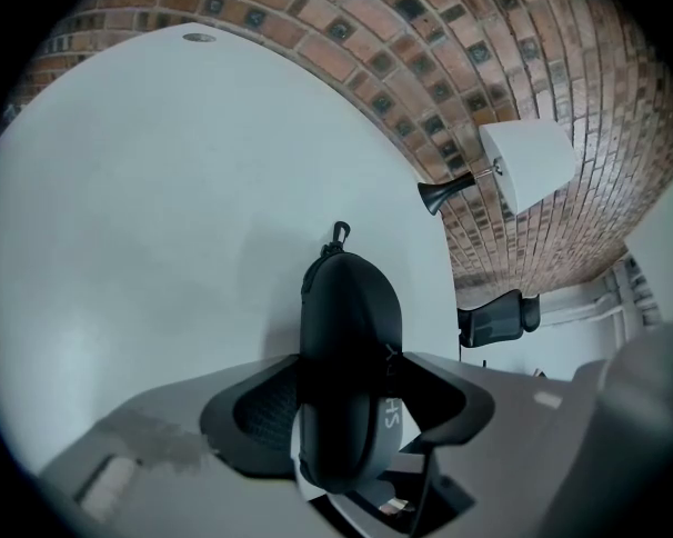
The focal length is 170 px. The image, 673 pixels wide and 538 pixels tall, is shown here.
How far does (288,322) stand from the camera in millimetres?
114

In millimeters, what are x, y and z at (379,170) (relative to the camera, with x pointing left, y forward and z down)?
(-72, 260, -171)

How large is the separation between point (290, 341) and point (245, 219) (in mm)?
92

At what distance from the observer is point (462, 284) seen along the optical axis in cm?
122.2

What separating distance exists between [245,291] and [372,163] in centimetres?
27.1

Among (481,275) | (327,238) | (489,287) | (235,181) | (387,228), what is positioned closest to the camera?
(235,181)

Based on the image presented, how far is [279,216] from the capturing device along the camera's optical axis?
0.128 m

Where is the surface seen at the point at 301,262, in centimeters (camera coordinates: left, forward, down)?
(2.8, 13.2, -0.5)

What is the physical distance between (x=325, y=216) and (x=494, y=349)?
2.714 metres

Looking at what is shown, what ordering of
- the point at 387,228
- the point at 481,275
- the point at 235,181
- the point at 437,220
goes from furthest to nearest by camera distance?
the point at 481,275 → the point at 437,220 → the point at 387,228 → the point at 235,181

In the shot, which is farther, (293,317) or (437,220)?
(437,220)

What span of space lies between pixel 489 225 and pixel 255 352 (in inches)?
34.31

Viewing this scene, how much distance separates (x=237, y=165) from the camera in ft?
0.368

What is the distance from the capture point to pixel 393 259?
0.217 meters

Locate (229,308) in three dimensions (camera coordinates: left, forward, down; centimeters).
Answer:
(6.5, 9.2, 2.4)

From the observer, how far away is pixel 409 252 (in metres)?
0.252

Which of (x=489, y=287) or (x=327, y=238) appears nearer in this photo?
(x=327, y=238)

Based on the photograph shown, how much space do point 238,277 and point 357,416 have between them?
0.114 meters

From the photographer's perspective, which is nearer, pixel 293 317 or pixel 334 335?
pixel 334 335

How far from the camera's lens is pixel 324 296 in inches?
4.02

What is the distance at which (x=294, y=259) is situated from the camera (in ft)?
0.422

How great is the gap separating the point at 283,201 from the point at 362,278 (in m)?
0.091

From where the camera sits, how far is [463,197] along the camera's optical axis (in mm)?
463
